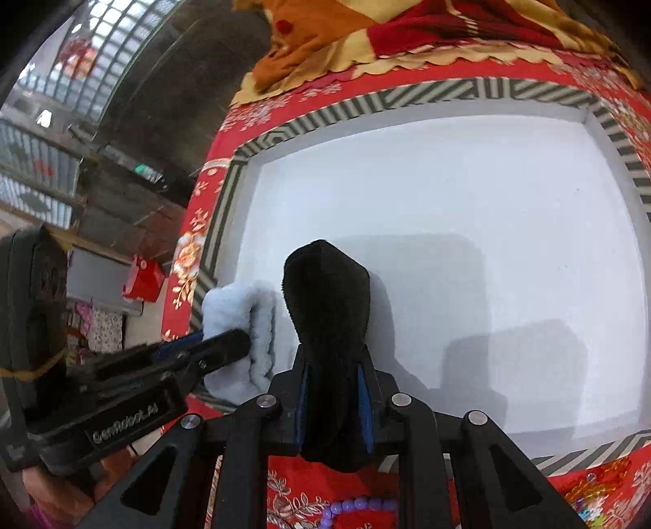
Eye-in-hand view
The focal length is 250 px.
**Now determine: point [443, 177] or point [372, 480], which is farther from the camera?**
point [443, 177]

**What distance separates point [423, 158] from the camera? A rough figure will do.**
148 mm

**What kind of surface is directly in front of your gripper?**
A white tray with a striped rim

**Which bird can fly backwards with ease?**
The hummingbird

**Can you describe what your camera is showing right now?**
A black gripper is holding a dark, soft-looking item over a large white tray with a striped rim, with a folded pale blue-grey cloth at the tray's left side and a red floral covering around it.

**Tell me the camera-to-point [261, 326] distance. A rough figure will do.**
159 mm

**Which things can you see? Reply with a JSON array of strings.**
["black gripper", "dark fuzzy item", "white tray with striped rim", "folded pale blue-grey cloth", "red floral covering", "orange and red fabric", "purple beads", "red box-like object", "person's hand"]

